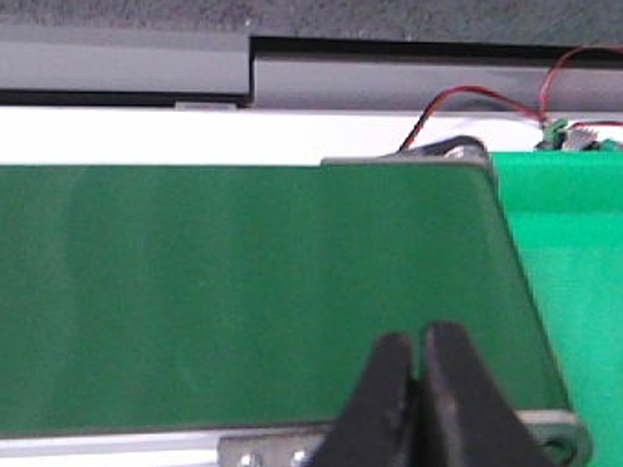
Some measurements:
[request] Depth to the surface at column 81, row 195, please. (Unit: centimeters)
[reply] Around 37.5 cm.
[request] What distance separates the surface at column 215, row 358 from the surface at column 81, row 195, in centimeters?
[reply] Around 11.1 cm.
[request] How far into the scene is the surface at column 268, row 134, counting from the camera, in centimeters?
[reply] Around 55.6 cm.
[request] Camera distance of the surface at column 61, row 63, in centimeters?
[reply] Around 56.7 cm.
